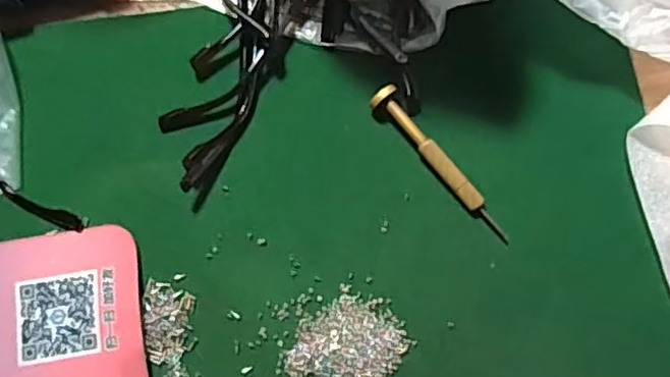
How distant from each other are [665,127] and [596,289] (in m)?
0.09

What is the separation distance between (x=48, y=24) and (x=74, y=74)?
3.2cm

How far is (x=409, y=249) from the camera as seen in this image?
317 mm

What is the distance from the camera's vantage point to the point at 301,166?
32.6 centimetres

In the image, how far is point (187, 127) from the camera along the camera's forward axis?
330 mm

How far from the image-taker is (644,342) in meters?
0.30

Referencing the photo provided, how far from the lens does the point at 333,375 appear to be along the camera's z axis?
30.0 cm

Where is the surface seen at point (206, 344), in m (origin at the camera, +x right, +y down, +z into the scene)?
(-0.061, 0.074, 0.306)

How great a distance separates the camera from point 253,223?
319mm

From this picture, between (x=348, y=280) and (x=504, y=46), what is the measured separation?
14.5 centimetres

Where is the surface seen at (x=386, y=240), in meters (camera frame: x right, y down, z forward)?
(0.025, 0.026, 0.318)

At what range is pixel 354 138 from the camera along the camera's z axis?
33.0 centimetres

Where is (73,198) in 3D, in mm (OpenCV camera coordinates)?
(-129, 5, 321)

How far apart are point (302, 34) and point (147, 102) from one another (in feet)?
0.29

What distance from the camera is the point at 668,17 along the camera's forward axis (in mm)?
304

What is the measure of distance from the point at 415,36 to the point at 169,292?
0.18m

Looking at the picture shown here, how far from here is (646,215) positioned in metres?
0.32

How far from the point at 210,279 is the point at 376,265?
0.08 m
